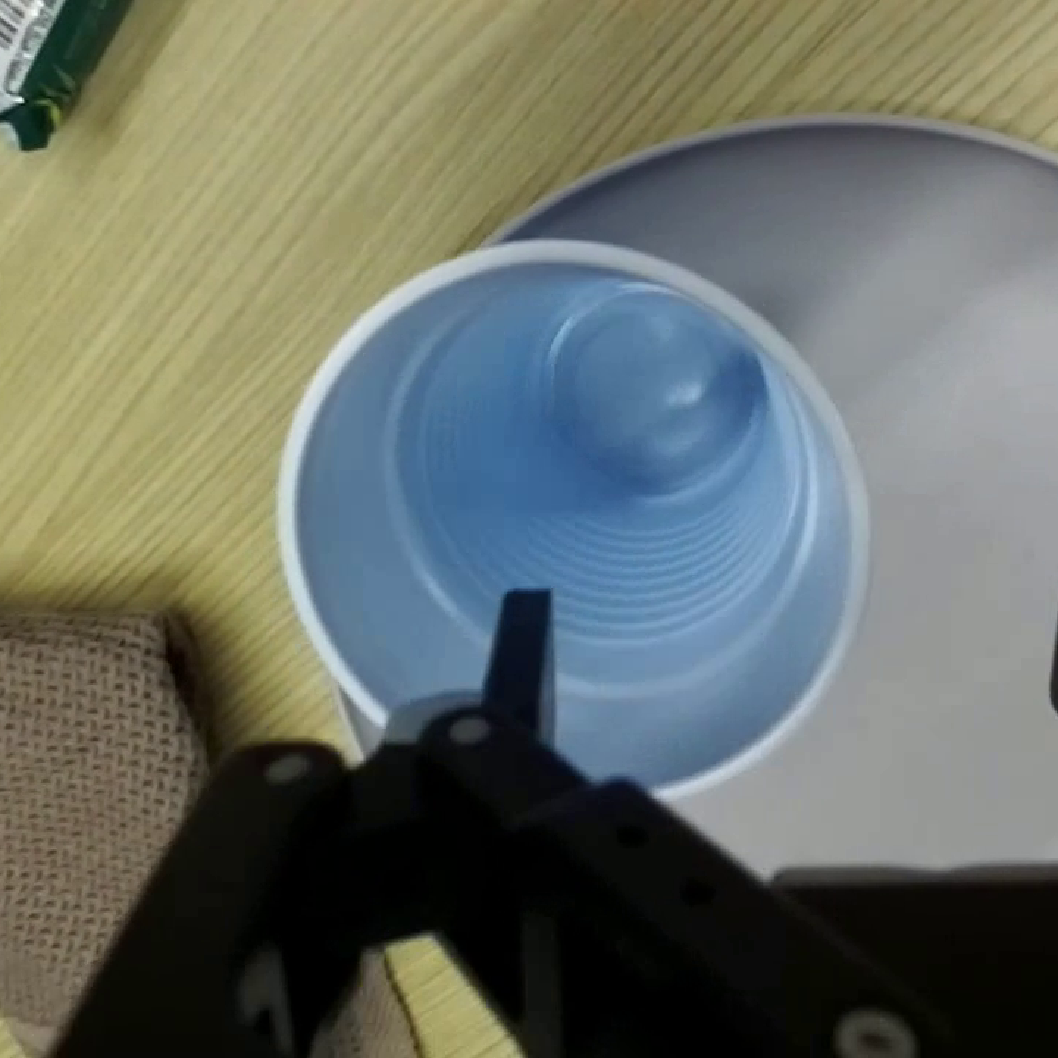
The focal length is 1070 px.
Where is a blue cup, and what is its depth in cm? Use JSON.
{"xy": [584, 520], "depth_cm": 26.4}
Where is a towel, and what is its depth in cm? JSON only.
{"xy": [12, 795], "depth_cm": 30.3}
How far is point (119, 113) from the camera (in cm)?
26.9
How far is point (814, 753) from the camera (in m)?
0.308
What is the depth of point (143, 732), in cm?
29.4
